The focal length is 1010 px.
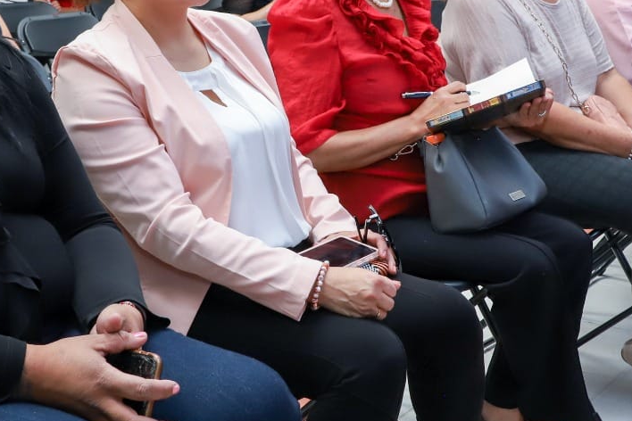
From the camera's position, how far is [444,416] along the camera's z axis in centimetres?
168

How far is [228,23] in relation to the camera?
1.84 meters

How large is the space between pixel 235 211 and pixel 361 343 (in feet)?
1.11

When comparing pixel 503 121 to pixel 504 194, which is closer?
pixel 504 194

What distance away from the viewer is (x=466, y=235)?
1961 millimetres

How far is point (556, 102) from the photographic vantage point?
2402mm

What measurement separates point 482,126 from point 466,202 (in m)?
0.15

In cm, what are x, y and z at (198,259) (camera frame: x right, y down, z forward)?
(-18, 7, 153)

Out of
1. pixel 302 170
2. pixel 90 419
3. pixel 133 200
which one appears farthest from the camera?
pixel 302 170

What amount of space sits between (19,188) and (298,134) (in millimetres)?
766

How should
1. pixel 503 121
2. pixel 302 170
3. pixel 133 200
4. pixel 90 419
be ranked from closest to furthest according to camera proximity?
1. pixel 90 419
2. pixel 133 200
3. pixel 302 170
4. pixel 503 121

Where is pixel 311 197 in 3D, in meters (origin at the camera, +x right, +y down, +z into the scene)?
(-0.01, -0.02, 1.84)

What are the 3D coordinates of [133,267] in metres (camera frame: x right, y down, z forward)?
(-0.25, 0.08, 1.38)

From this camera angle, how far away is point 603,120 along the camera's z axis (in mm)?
2438

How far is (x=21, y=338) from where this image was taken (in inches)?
48.9

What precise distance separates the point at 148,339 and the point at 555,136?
1.32 meters

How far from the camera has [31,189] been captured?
1.31 m

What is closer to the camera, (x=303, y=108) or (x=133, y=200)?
(x=133, y=200)

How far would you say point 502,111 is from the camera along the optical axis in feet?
6.23

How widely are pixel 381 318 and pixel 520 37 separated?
98cm

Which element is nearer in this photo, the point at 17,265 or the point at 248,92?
the point at 17,265

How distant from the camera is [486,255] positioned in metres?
1.93

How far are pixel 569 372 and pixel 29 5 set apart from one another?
3.98 metres
